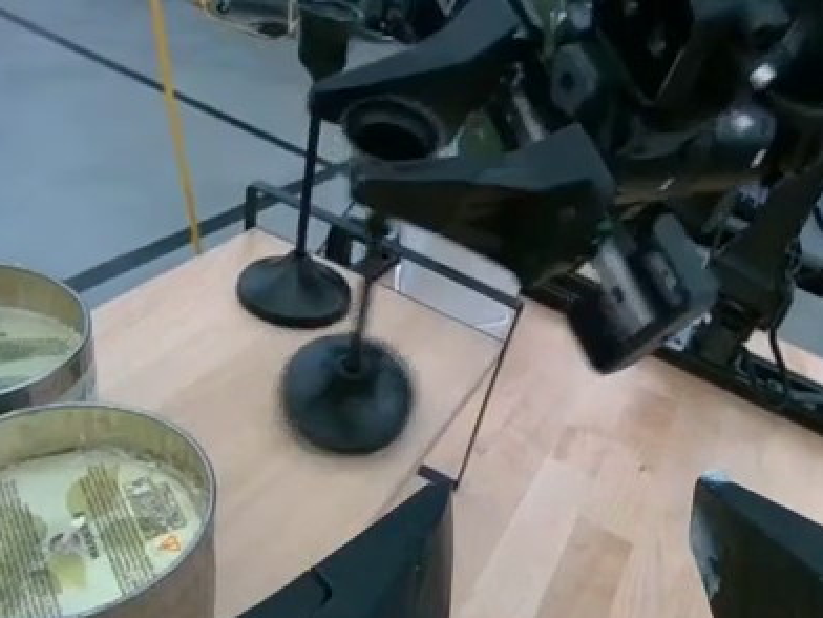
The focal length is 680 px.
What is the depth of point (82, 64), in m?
3.113
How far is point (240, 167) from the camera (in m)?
2.760
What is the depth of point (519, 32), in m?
0.243
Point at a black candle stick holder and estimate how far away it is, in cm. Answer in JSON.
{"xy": [347, 396], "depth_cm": 34.5}
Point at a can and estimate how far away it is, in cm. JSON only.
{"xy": [45, 534], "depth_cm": 19.1}
